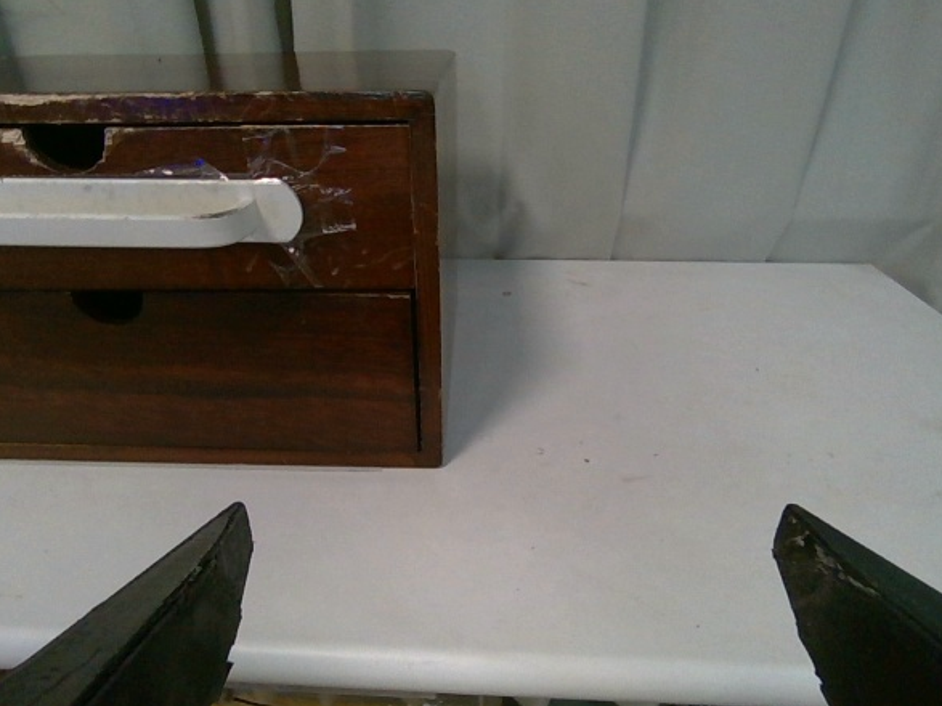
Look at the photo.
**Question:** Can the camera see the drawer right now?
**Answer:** Yes.

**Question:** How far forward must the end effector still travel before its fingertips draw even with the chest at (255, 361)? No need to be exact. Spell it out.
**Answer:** Twenty-three centimetres.

